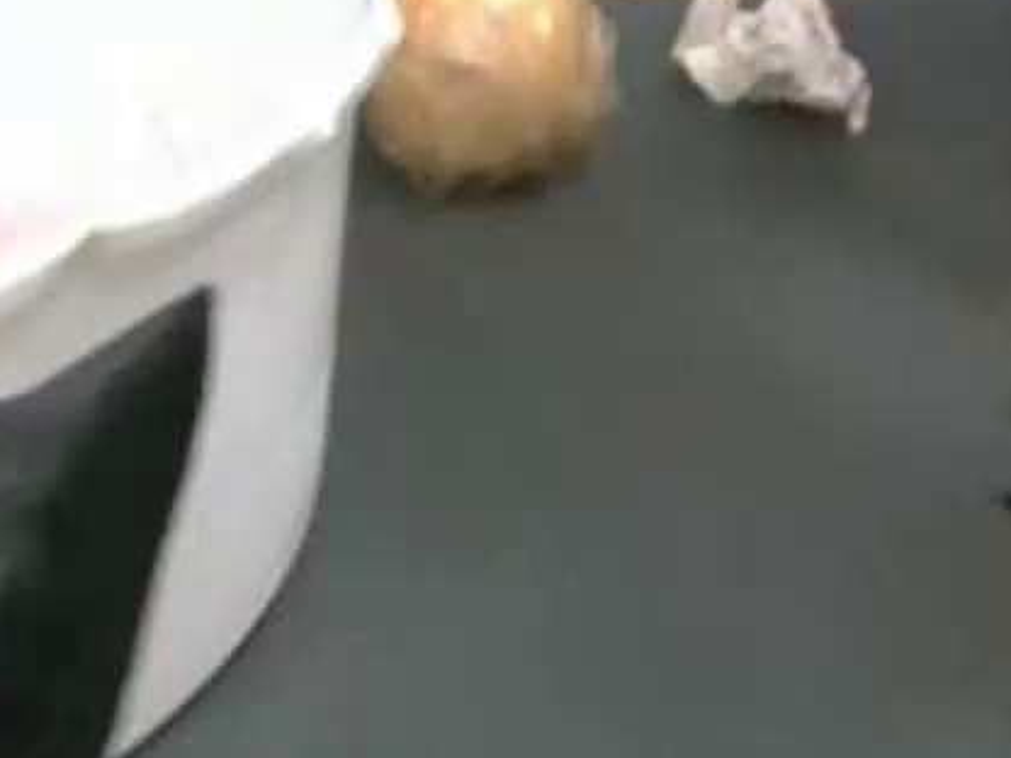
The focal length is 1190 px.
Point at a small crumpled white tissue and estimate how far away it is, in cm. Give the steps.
Position in the image: (776, 47)
Endpoints: (678, 24), (859, 61)
Size in pixels = √((859 - 678)² + (61 - 24)²) = 185 px
Actual size ≈ 7.1 cm
Distance from the camera = focal length · actual size / size in pixels = 1190 · 7.1 / 185 = 45.7 cm
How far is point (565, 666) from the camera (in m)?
0.24
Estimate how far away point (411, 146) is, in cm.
38.2
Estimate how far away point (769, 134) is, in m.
0.43
